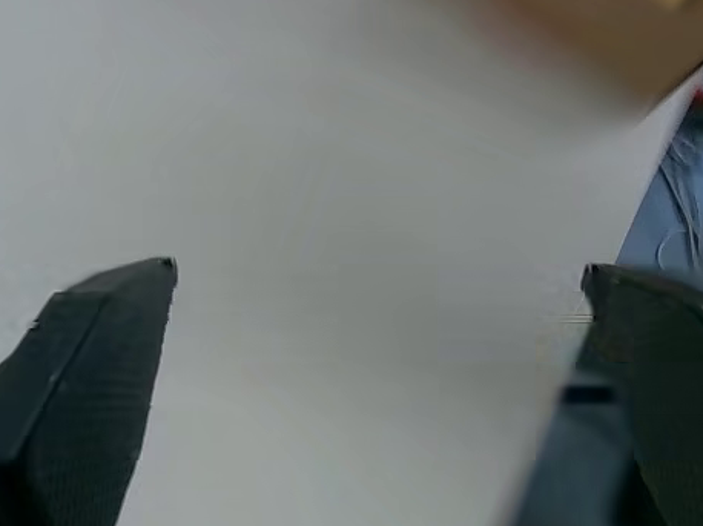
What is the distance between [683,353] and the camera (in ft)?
0.254

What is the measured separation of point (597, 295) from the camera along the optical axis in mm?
103

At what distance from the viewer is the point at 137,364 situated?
0.085 m

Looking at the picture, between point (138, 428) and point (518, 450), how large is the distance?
146mm

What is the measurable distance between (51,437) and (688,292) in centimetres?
8.0

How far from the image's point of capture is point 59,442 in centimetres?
6.2

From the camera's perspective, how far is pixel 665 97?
29.2 cm

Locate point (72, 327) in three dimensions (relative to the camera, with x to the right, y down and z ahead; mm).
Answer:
(-32, 7, 69)

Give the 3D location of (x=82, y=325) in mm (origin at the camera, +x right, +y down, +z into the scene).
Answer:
(-31, 7, 69)

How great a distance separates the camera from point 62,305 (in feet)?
0.237

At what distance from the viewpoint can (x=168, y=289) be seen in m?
0.101

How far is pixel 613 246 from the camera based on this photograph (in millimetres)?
248

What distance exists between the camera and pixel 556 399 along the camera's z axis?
21.0 cm

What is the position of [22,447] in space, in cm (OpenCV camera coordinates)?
(-3.1, 1.8, 5.7)

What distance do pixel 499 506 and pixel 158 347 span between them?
0.134 metres
